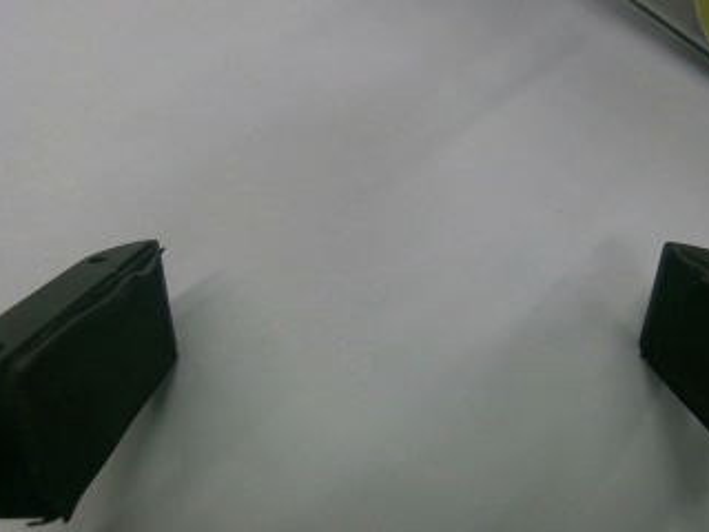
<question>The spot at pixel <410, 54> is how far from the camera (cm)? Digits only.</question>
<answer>12.7</answer>
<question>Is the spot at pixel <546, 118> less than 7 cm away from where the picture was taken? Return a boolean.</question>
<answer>False</answer>
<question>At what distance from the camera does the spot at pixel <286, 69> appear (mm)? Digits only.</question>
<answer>126</answer>
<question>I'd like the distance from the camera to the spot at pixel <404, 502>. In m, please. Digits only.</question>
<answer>0.086</answer>
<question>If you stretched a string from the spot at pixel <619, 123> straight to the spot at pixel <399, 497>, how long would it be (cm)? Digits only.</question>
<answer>10.1</answer>
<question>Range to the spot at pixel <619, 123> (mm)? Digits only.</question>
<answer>116</answer>
